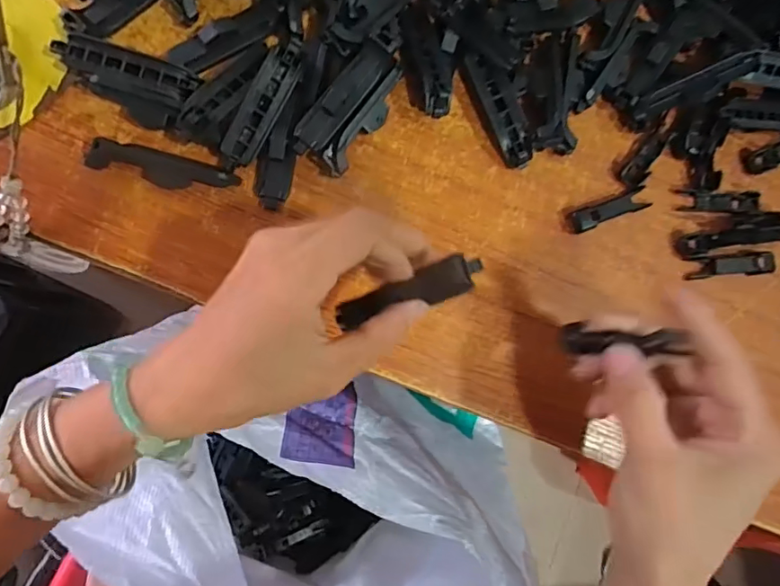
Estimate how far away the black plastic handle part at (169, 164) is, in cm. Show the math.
Endpoints: (89, 146), (238, 185)
True size ≈ 8.2 cm
Size in the image = √((238 - 89)² + (185 - 146)²) = 154 px
Focal length ≈ 510 px
Depth = focal length · true size / size in the image = 510 · 8.2 / 154 = 27.2 cm
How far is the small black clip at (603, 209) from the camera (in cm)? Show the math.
Endpoints: (564, 219), (645, 187)
True size ≈ 5.2 cm
Size in the image = √((645 - 564)² + (219 - 187)²) = 87 px
Depth = focal length · true size / size in the image = 510 · 5.2 / 87 = 30.5 cm
